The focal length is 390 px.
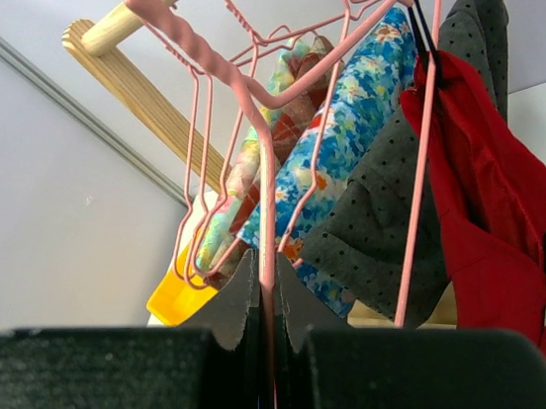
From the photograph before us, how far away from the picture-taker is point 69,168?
97.2 cm

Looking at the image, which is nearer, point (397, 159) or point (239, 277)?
point (239, 277)

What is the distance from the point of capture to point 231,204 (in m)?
0.44

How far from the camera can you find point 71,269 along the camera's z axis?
0.93 meters

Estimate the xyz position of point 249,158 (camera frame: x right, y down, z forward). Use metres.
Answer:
(-0.029, -0.056, 0.475)

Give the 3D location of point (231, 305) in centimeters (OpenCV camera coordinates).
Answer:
(-0.9, 2.3, 8.9)

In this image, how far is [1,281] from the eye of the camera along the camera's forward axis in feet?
2.63

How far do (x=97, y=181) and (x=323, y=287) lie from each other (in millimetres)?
815

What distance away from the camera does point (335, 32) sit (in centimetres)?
71.1

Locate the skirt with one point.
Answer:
(495, 232)

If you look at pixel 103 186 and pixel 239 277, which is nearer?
pixel 239 277

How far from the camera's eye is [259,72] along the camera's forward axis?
81.6 cm

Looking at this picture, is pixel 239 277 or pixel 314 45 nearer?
pixel 239 277

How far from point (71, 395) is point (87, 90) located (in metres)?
1.07

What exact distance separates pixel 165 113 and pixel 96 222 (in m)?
0.62

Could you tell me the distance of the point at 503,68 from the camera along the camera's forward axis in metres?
0.41

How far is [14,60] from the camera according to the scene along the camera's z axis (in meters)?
0.88

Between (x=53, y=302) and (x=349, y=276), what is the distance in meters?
0.80
